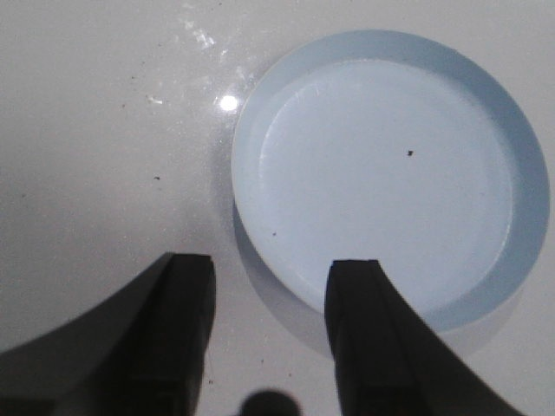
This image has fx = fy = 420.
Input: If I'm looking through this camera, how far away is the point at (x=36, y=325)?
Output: 22.2 cm
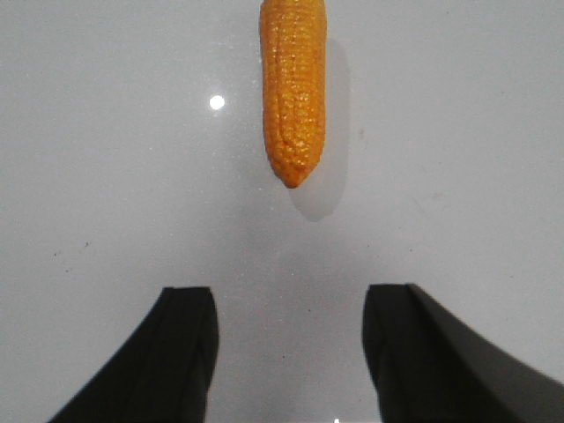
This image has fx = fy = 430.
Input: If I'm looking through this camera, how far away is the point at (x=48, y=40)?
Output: 34.6 cm
